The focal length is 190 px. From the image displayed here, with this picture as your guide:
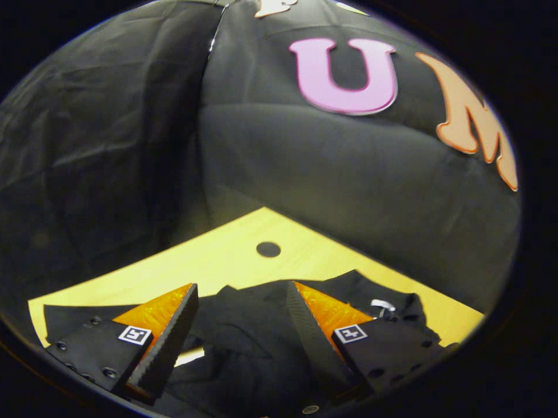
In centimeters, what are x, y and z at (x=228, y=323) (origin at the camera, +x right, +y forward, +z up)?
(-6.5, 22.5, -18.7)

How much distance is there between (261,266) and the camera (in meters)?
0.367

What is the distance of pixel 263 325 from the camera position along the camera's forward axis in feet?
0.747

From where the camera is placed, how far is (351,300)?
0.303 meters

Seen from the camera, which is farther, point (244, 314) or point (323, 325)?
point (244, 314)

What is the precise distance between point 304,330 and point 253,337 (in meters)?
0.164

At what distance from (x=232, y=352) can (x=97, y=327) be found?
0.670 ft

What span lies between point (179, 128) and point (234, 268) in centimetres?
57.6

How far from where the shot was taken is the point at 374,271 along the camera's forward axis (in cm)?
39.8

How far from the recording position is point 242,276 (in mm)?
338

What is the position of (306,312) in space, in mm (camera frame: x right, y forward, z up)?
(20, 103, -71)

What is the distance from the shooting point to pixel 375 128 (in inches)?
12.74

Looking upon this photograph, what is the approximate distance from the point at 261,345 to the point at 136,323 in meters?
0.199

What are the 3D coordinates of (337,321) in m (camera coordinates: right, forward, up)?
(0.036, 0.085, -0.068)

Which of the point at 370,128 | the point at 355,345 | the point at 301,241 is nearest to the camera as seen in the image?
the point at 355,345

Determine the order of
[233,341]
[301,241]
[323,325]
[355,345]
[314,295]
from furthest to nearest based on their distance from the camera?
[301,241], [233,341], [314,295], [323,325], [355,345]

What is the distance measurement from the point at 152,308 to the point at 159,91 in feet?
2.423

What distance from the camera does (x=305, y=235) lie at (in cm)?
48.1

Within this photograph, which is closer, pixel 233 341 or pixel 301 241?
pixel 233 341

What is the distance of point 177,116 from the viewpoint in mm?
534

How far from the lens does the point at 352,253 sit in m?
0.444

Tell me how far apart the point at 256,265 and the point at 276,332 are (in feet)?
0.563
